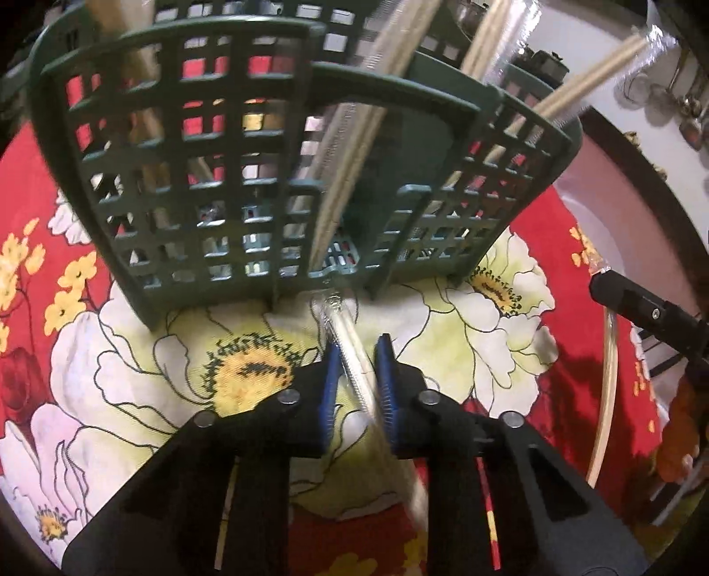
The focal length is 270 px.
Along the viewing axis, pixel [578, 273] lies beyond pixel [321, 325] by 10cm.
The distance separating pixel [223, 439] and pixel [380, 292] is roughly 9cm.
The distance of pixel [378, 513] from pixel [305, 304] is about 9cm.
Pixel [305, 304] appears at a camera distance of 12cm.
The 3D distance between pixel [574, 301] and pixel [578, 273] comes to 5cm.
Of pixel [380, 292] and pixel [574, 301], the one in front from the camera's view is pixel [380, 292].
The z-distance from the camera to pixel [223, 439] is 6cm.
